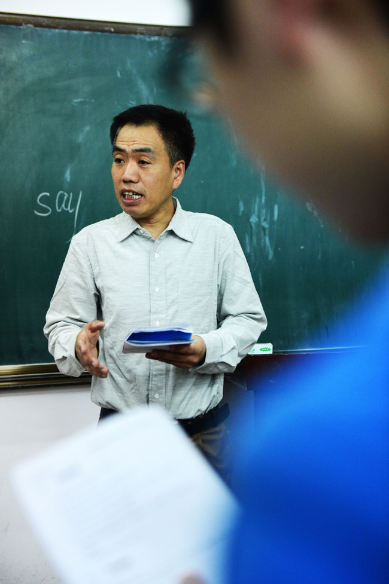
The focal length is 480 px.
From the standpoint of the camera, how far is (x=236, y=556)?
627 mm

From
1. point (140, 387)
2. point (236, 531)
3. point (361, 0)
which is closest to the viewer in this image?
point (236, 531)

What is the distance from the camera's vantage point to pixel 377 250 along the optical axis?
2471mm

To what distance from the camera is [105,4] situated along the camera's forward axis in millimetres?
1946

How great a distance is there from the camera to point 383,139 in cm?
108

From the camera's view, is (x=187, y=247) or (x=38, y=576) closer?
(x=187, y=247)

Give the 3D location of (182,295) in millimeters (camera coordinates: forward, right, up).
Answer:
(1453, -37, -11)

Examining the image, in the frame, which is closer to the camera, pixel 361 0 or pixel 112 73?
pixel 361 0

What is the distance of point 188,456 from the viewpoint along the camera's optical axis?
0.59 m

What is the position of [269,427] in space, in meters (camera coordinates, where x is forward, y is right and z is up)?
(0.71, 0.11, -0.20)

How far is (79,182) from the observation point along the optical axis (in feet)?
6.48

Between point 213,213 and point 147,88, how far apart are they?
0.59m

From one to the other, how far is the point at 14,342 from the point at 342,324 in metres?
1.43

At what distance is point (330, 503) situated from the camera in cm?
67

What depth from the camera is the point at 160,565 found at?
0.50m

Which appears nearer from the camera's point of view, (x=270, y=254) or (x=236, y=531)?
(x=236, y=531)

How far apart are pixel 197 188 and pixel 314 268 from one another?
0.64 m

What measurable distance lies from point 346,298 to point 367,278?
0.13 m

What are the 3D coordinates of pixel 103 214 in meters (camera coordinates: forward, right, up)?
(2.01, -0.38, 0.32)

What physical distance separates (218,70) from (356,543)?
1924mm

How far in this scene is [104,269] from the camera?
55.5 inches

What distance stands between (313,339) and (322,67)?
1375 mm

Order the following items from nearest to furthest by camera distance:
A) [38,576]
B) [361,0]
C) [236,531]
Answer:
[236,531]
[361,0]
[38,576]
